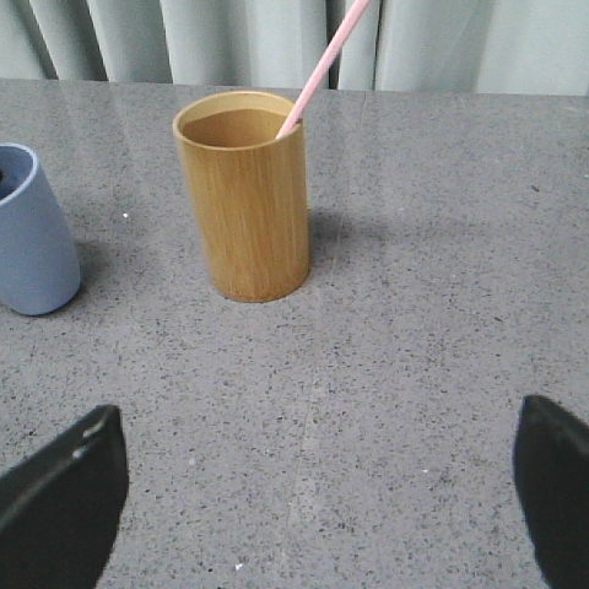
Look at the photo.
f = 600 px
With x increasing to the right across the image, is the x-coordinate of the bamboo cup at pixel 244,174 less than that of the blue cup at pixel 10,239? no
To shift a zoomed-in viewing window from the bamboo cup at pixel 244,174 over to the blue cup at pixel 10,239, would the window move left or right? left
